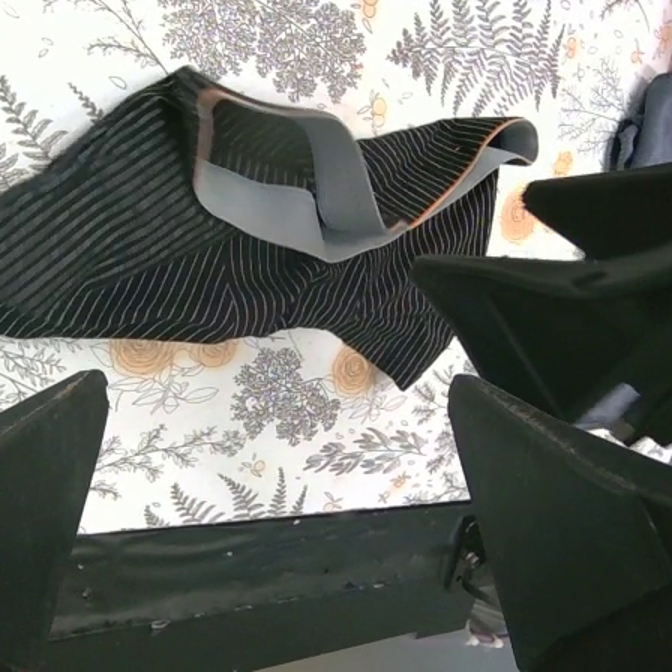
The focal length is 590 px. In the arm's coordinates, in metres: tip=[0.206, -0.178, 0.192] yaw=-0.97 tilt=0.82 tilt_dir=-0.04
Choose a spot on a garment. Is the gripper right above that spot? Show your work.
Garment: pixel (105, 245)
Going straight down, the gripper lands at: (106, 287)
Error right in the image ≈ 0.001 m
Error up in the image ≈ 0.019 m
Image right, in the arm's axes = (cos(yaw), sin(yaw)) = (cos(-0.97), sin(-0.97)) = (0.565, -0.825)
Image up, in the arm's axes = (-sin(yaw), cos(yaw)) = (0.825, 0.565)
Move = error right × image right + error up × image up = 0.001 × (0.565, -0.825) + 0.019 × (0.825, 0.565) = (0.016, 0.010) m
New position = tip + move = (0.206, -0.178) + (0.016, 0.010) = (0.222, -0.168) m
Length of the move = √(0.016² + 0.010²) = 0.019 m
Lined up (within 0.02 m)? 0.019 < 0.02, so yes
